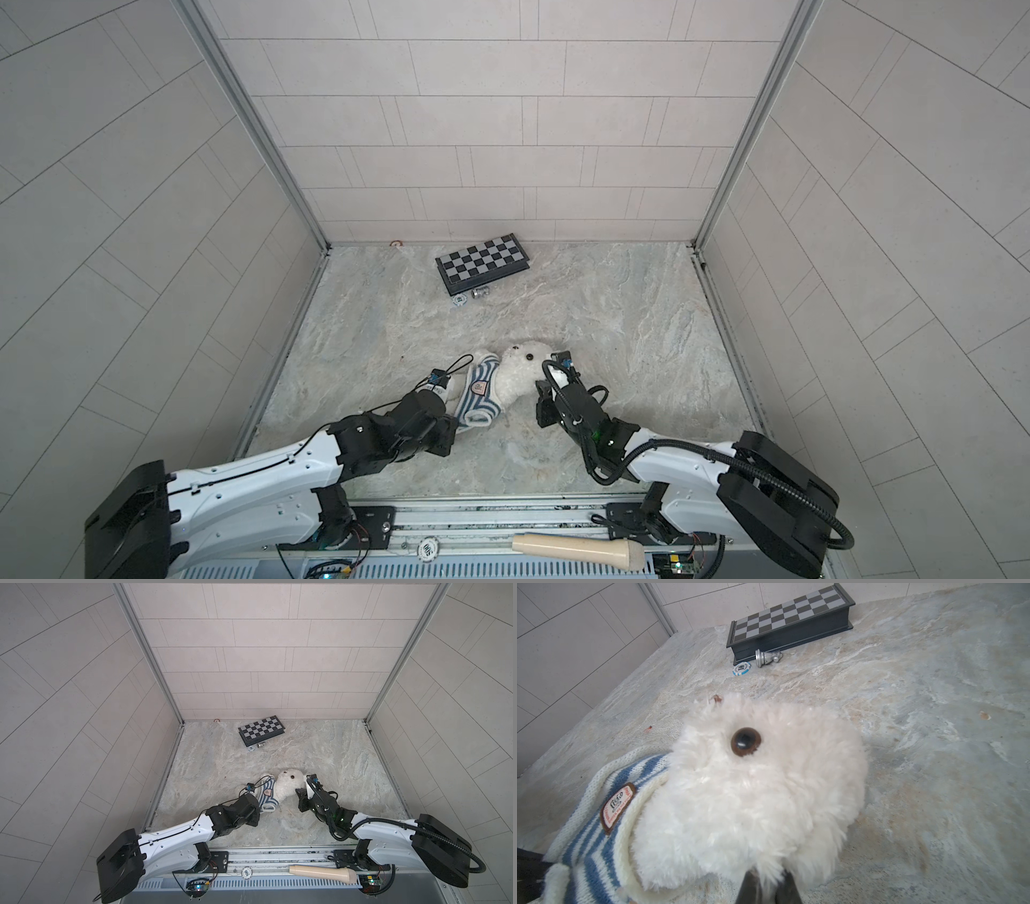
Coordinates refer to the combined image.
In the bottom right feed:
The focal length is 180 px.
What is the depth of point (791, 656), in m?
0.356
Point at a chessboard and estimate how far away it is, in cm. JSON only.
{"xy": [789, 611], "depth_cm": 38.4}
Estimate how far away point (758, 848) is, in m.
0.076
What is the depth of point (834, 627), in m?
0.351
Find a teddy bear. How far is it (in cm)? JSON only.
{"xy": [752, 799], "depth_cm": 8.2}
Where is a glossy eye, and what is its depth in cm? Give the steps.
Location: (745, 742)
Edge pixels: (730, 746), (760, 736)
Apparent size = sqrt((760 - 730)**2 + (746 - 736)**2) = 32 px
Physical size ~ 1.6 cm
Depth = focal length * physical size / apparent size = 180 * 1.6 / 32 = 9.0 cm
